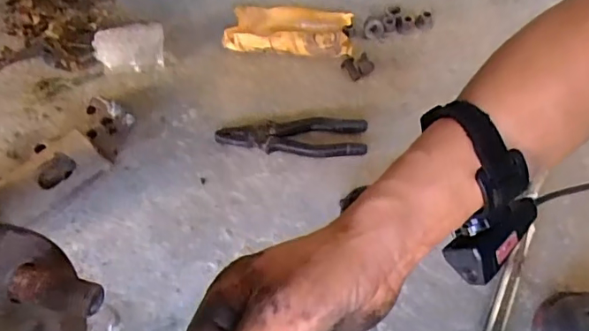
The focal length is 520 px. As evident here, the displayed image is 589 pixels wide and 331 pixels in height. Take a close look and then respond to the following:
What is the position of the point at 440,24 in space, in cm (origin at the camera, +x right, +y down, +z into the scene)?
(23.2, -22.4, 82.1)

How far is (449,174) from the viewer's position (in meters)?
0.296

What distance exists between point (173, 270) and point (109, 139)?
19.4 cm

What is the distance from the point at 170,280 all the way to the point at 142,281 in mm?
31

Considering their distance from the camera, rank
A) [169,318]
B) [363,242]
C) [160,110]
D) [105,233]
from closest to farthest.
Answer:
[363,242] < [169,318] < [105,233] < [160,110]

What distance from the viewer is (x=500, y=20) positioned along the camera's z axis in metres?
0.806

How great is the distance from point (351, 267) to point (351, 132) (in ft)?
1.413

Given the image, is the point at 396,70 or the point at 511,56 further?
the point at 396,70

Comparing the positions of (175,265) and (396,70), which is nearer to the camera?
(175,265)

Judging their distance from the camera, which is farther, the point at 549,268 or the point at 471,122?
the point at 549,268

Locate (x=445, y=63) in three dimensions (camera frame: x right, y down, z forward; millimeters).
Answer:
(217, -146, 740)

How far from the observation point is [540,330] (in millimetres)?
517

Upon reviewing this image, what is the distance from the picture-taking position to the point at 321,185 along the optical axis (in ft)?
2.110

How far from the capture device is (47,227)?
609mm

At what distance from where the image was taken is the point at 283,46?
28.78 inches

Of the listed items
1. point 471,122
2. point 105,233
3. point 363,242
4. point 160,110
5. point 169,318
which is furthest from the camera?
point 160,110

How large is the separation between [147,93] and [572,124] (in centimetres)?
55.8

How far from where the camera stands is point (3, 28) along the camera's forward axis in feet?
2.583

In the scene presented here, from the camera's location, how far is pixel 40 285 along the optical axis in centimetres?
20.4

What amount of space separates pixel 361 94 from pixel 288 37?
0.127 m

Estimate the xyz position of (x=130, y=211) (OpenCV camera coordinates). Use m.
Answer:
(-0.195, 0.055, 0.631)

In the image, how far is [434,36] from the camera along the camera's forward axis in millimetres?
800

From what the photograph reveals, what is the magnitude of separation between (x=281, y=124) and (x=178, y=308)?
10.26 inches
